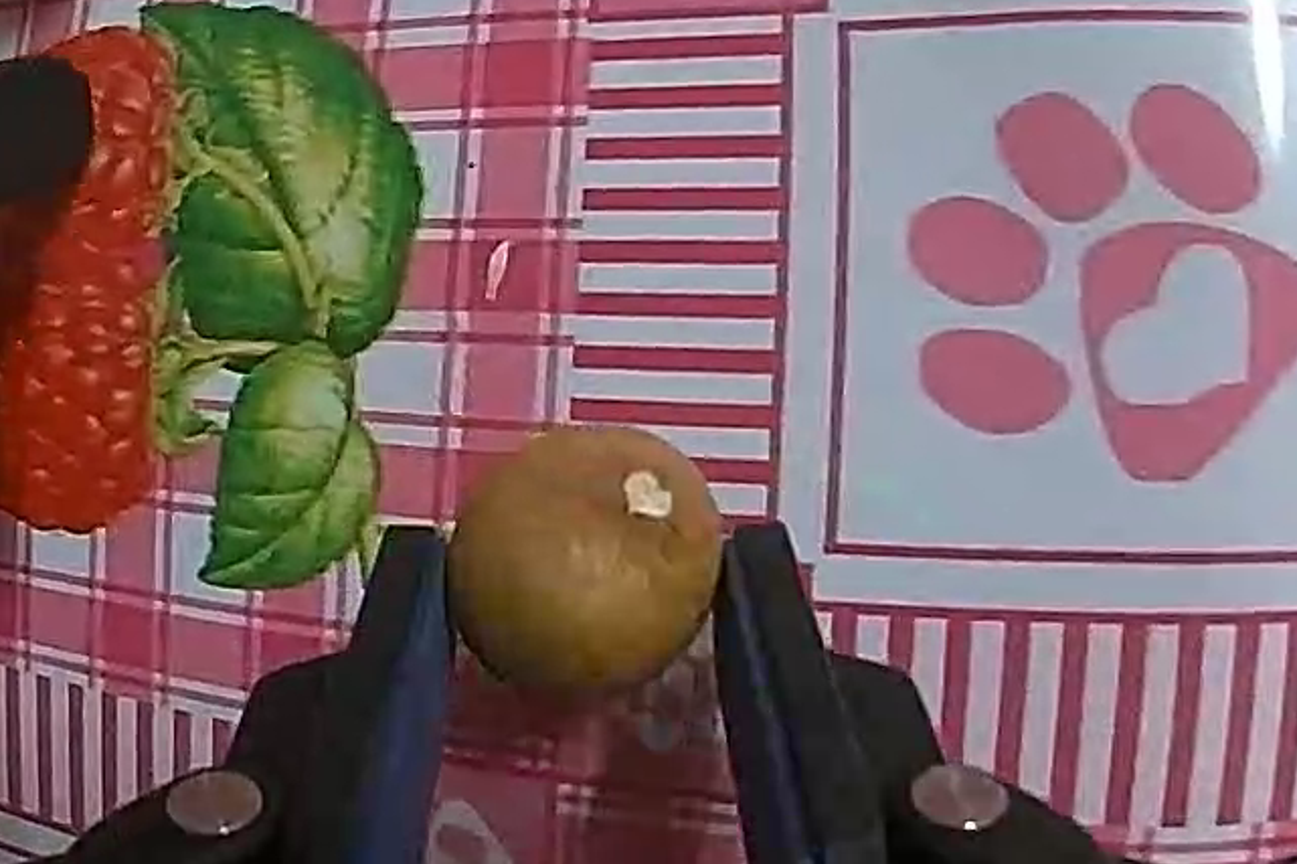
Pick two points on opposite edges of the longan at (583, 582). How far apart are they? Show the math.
Real size ≈ 2.7 cm
Endpoints: (578, 707), (591, 428)
Size in the image = √((591 − 578)² + (707 − 428)²) = 279 px
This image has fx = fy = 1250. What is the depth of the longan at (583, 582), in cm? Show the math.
Depth = focal length × real size / size in the image = 1250 × 2.7 / 279 = 12.1 cm
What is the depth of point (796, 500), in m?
0.141
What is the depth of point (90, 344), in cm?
17.5
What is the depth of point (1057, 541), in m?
0.131
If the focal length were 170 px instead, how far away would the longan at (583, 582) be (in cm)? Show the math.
Depth = focal length × real size / size in the image = 170 × 2.7 / 279 = 1.6 cm
